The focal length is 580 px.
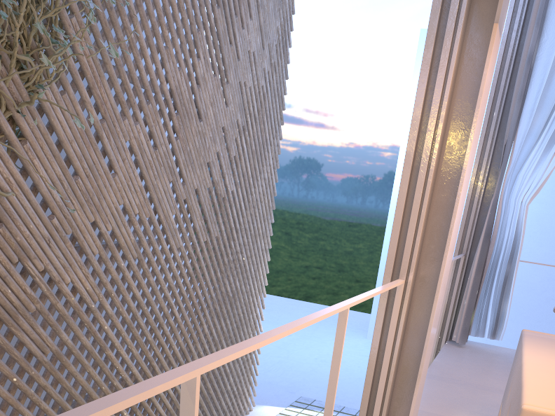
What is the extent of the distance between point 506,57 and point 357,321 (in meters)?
8.44

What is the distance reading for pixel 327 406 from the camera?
1.09 metres

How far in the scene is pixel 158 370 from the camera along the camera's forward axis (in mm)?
3534

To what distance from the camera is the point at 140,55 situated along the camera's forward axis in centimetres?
337

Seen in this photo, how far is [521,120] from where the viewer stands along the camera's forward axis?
3.32 meters

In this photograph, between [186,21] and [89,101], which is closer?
[89,101]

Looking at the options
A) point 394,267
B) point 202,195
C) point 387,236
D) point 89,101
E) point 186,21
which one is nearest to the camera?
point 394,267

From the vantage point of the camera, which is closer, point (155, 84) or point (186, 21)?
point (155, 84)

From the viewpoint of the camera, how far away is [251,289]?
527 cm

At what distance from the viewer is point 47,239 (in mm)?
2534

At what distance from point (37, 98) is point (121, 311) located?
108cm

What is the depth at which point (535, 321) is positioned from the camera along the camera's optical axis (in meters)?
8.84

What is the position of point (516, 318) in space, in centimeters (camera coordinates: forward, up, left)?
(895, -156, -370)

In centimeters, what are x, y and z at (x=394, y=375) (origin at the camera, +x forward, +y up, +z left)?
(163, -45, -34)

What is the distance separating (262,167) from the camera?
5.29 meters

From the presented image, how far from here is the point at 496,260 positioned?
328 centimetres

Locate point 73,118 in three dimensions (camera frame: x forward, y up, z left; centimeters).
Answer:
(273, 32, 82)

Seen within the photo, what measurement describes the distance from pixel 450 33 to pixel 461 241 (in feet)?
6.39

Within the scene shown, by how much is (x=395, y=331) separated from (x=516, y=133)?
202cm

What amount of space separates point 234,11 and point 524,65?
1953 millimetres

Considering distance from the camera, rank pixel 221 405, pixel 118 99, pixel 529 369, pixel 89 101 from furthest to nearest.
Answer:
pixel 221 405 > pixel 118 99 > pixel 89 101 > pixel 529 369

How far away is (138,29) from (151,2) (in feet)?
0.55

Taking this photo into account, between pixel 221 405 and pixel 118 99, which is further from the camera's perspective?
pixel 221 405
